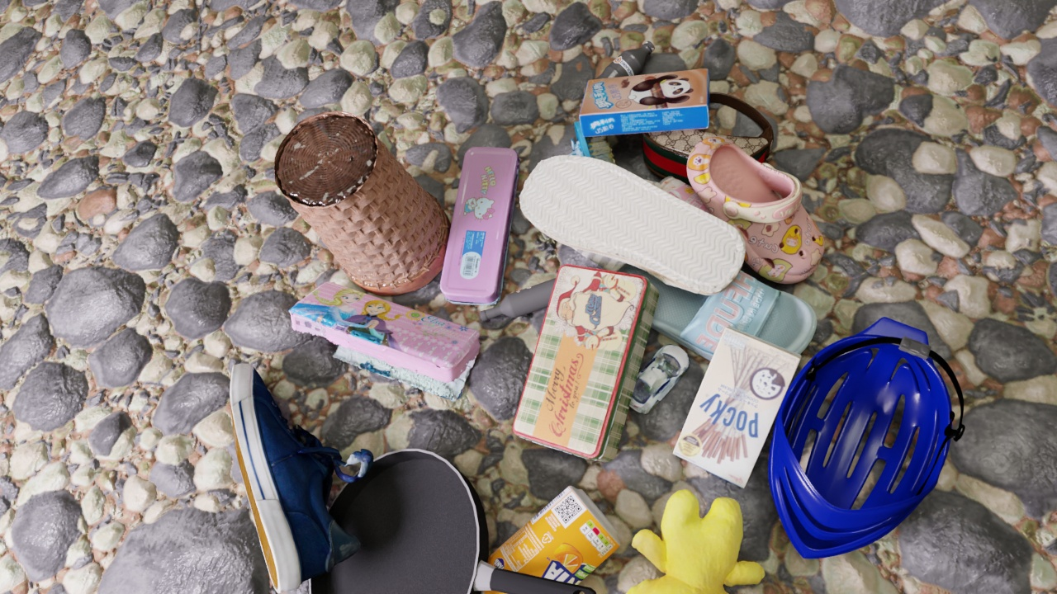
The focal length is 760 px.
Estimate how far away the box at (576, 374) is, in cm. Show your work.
Opposite edges: (612, 271), (561, 450)
Physical span across the view ≈ 20.5 cm
Span in the image = √((612 - 561)² + (450 - 271)²) = 186 px
Distance from the camera = focal length · physical span / span in the image = 760 · 20.5 / 186 = 83.8 cm
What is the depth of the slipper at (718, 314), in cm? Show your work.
Opposite edges: (620, 270), (815, 329)
Physical span across the view ≈ 22.7 cm
Span in the image = √((815 - 620)² + (329 - 270)²) = 204 px
Distance from the camera = focal length · physical span / span in the image = 760 · 22.7 / 204 = 84.6 cm
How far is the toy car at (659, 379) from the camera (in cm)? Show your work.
Opposite edges: (682, 348), (632, 409)
Physical span across the view ≈ 8.8 cm
Span in the image = √((682 - 632)² + (409 - 348)²) = 79 px
Distance from the camera = focal length · physical span / span in the image = 760 · 8.8 / 79 = 84.7 cm
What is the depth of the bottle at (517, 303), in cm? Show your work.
Opposite edges: (480, 317), (552, 292)
Physical span across the view ≈ 9.2 cm
Span in the image = √((552 - 480)² + (317 - 292)²) = 76 px
Distance from the camera = focal length · physical span / span in the image = 760 · 9.2 / 76 = 92.0 cm
